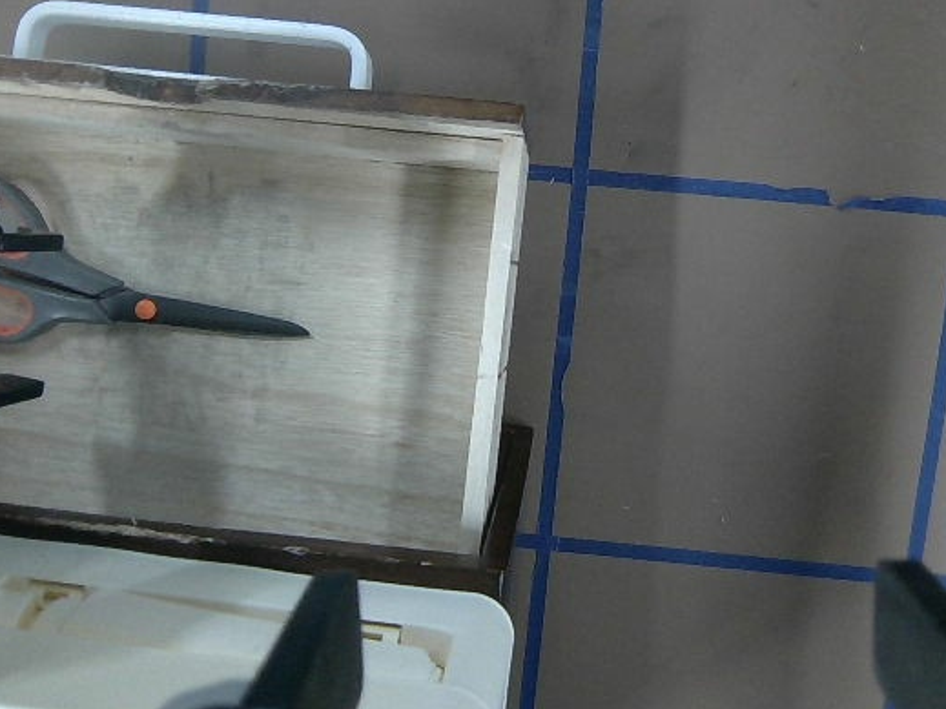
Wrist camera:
the scissors left or right of hand: left
the blade at (126, 305) left or right of hand: left
the scissors vertical displacement from fingertip boresight, wrist camera: up 1.0 inches
